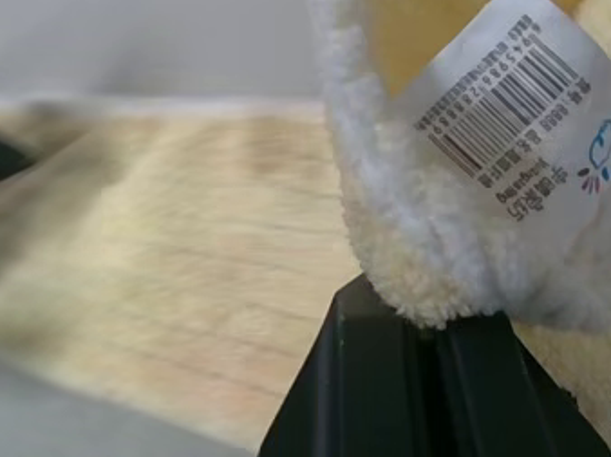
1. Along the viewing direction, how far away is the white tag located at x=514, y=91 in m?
approximately 0.087 metres
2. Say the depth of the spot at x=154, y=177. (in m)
approximately 0.258 metres
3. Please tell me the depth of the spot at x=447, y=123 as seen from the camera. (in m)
approximately 0.088 metres
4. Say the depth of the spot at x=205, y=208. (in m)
approximately 0.238 metres
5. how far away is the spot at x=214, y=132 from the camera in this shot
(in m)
approximately 0.253 metres
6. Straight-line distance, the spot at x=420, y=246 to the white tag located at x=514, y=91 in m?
approximately 0.030 metres
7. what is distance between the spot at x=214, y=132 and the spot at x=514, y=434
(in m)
approximately 0.204 metres
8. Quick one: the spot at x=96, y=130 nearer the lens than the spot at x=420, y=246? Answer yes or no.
no
